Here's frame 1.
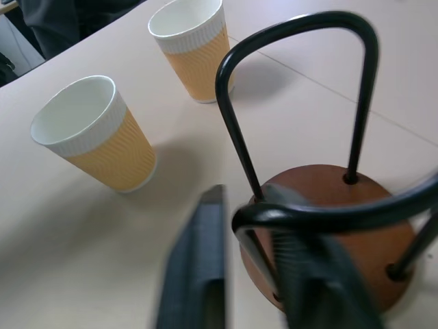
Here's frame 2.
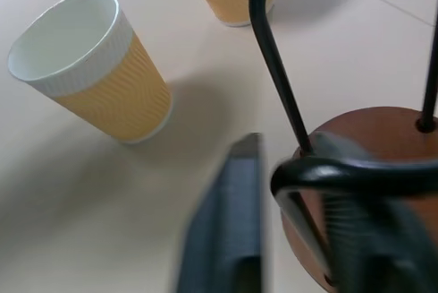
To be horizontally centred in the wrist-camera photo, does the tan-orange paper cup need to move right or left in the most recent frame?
right
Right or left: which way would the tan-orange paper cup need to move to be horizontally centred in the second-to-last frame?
right
